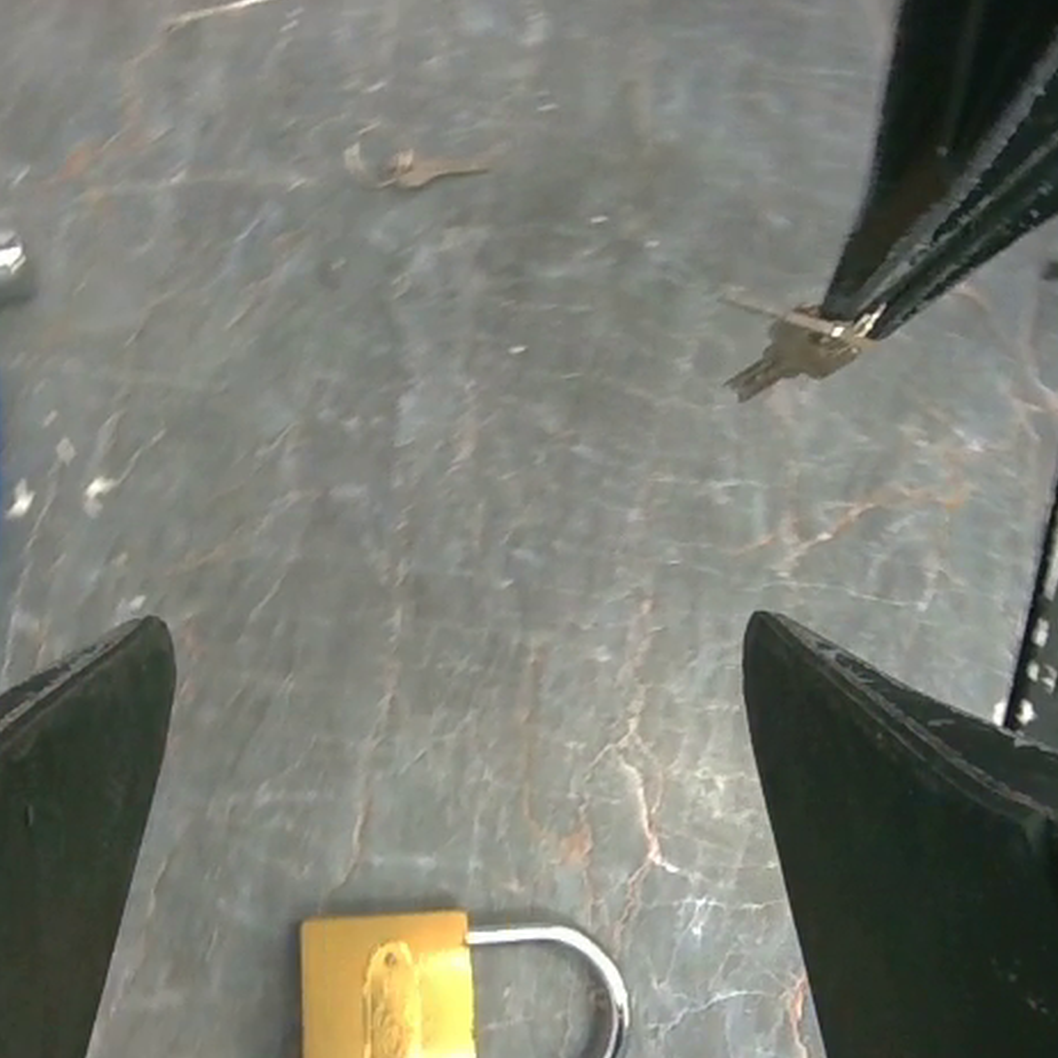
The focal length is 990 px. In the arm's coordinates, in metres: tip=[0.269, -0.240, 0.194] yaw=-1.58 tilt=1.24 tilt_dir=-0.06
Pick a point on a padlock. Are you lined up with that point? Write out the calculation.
Padlock: at (388, 965)
Where the gripper would land if lowered vertically: (378, 769)
Gap right in the picture ≈ 0.003 m
Gap up in the picture ≈ -0.058 m
Picture right, in the arm's axes = (cos(yaw), sin(yaw)) = (cos(-1.58), sin(-1.58)) = (-0.009, -1.000)
Picture up, in the arm's axes = (-sin(yaw), cos(yaw)) = (1.000, -0.009)
Move = gap right · picture right + gap up · picture up = 0.003 · (-0.009, -1.000) + (-0.058) · (1.000, -0.009) = (-0.058, -0.002) m
New position = tip + move = (0.269, -0.240) + (-0.058, -0.002) = (0.211, -0.242) m
Distance to move = √((-0.058)² + (-0.002)²) = 0.058 m
Lined up (within 0.02 m)? 0.058 ≥ 0.02, so no
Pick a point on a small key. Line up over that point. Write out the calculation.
Small key: at (811, 342)
Where the gripper would land if lowered vertically: (378, 769)
Gap right in the picture ≈ 0.084 m
Gap up in the picture ≈ 0.077 m
Picture right, in the arm's axes = (cos(yaw), sin(yaw)) = (cos(-1.58), sin(-1.58)) = (-0.009, -1.000)
Picture up, in the arm's axes = (-sin(yaw), cos(yaw)) = (1.000, -0.009)
Move = gap right · picture right + gap up · picture up = 0.084 · (-0.009, -1.000) + 0.077 · (1.000, -0.009) = (0.076, -0.085) m
New position = tip + move = (0.269, -0.240) + (0.076, -0.085) = (0.345, -0.325) m
Distance to move = √(0.076² + (-0.085)²) = 0.114 m
Lined up to begin with (within 0.02 m)? 0.114 ≥ 0.02, so no
